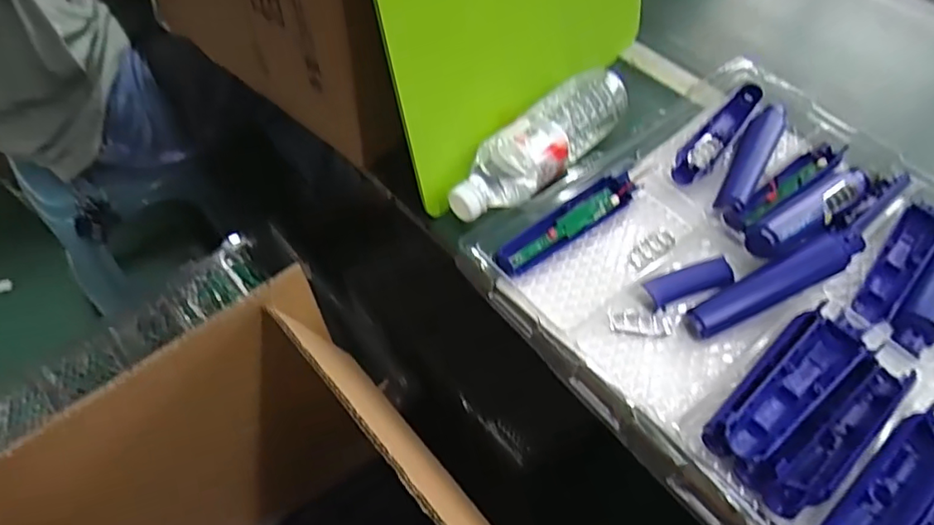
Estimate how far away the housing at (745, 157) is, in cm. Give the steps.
Edges: (776, 104), (723, 210)
Physical span: about 12.2 cm
Apparent span = sqrt((776 - 723)^2 + (210 - 104)^2) = 119 px
Focal length: about 590 px
Depth = focal length * physical span / apparent span = 590 * 12.2 / 119 = 60.5 cm
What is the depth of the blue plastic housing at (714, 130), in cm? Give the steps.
Edges: (762, 90), (674, 181)
Physical span: about 13.5 cm
Apparent span = sqrt((762 - 674)^2 + (181 - 90)^2) = 127 px
Depth = focal length * physical span / apparent span = 590 * 13.5 / 127 = 62.7 cm
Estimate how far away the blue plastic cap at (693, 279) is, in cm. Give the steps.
Edges: (649, 297), (730, 267)
Physical span: about 7.7 cm
Apparent span = sqrt((730 - 649)^2 + (297 - 267)^2) = 86 px
Depth = focal length * physical span / apparent span = 590 * 7.7 / 86 = 52.8 cm
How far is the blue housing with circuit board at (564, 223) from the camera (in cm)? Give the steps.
Edges: (500, 268), (630, 180)
Physical span: about 14.8 cm
Apparent span = sqrt((630 - 500)^2 + (268 - 180)^2) = 157 px
Depth = focal length * physical span / apparent span = 590 * 14.8 / 157 = 55.6 cm
